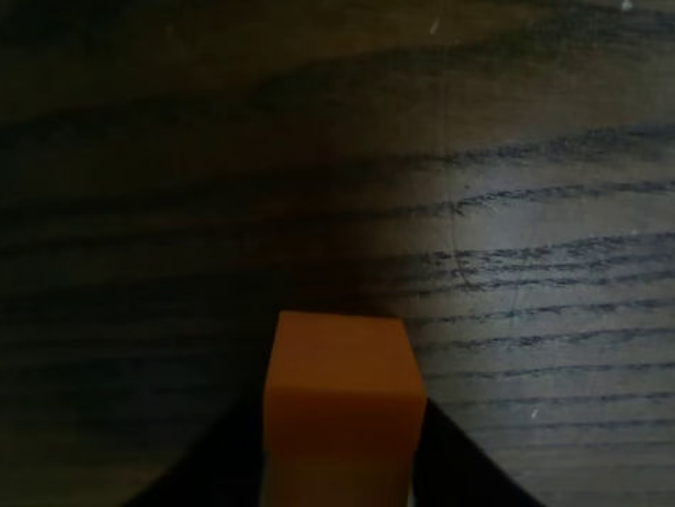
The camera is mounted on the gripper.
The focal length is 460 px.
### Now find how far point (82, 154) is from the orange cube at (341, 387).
2.5 inches

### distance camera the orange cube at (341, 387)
2.9 inches

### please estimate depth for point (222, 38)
3.0 inches

